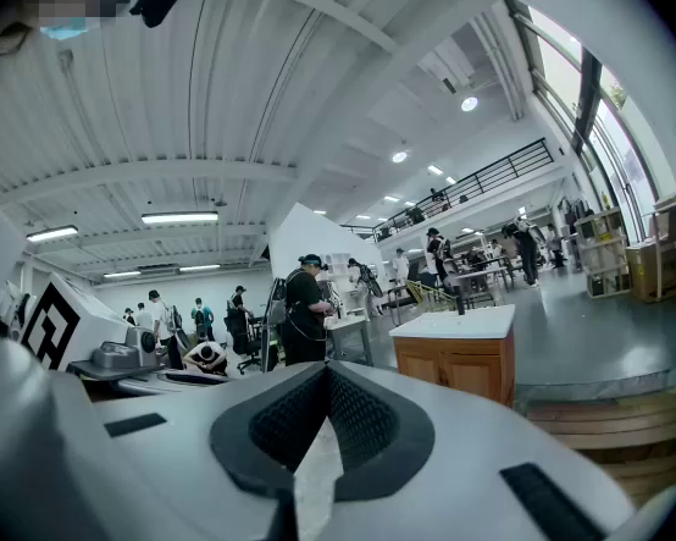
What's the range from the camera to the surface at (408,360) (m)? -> Roughly 0.93 meters
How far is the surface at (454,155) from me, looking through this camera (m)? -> Roughly 5.02 meters
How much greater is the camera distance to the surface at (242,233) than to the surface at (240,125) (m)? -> Roughly 2.25 meters
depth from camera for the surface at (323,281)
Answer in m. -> Roughly 3.50 meters
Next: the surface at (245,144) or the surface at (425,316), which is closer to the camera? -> The surface at (425,316)
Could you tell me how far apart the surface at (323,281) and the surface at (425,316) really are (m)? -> Roughly 2.49 meters
